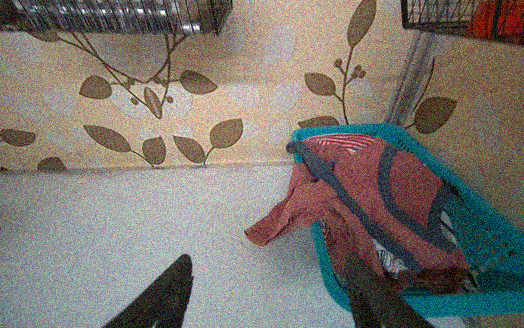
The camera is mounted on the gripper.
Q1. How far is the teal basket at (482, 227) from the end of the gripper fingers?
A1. 34.8 cm.

